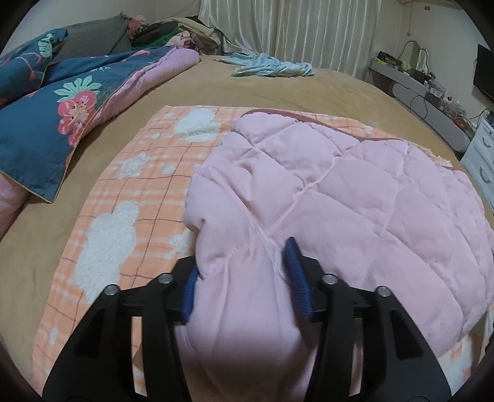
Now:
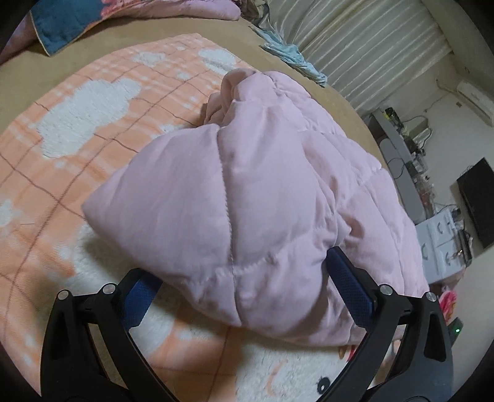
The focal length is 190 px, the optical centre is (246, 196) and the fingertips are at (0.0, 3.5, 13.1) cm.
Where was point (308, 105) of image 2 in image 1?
[293, 148]
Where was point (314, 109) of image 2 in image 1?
[302, 147]
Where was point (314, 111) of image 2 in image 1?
[303, 152]
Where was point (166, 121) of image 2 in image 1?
[172, 233]
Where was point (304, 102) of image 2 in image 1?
[288, 148]
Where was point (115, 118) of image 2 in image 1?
[129, 250]
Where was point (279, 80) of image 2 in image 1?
[250, 132]
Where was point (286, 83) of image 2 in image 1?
[259, 128]
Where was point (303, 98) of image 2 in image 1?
[286, 138]
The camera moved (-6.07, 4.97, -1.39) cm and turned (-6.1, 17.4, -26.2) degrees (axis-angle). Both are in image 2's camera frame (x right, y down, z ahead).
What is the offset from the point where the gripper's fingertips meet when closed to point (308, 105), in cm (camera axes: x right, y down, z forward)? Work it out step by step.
Match in image 1: (293, 148)
Lens distortion: too large to triangulate
Depth by eye ≈ 19.7 cm
Right of the camera ≈ 7.2 cm
Down from the camera ≈ -10.7 cm
From the fingertips = (right, down, depth) - fingertips = (7.2, -10.7, 19.7) - (0.0, 3.5, 13.1) = (7.2, -14.2, 6.6) cm
Between the fingers? no
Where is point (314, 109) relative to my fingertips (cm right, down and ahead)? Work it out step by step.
Match in image 1: (302, 147)
Lens distortion: too large to triangulate
Depth by eye ≈ 19.9 cm
Right of the camera ≈ 8.0 cm
Down from the camera ≈ -10.4 cm
From the fingertips = (right, down, depth) - fingertips = (8.0, -10.4, 19.9) - (0.0, 3.5, 13.1) = (8.0, -13.9, 6.8) cm
Between the fingers? no
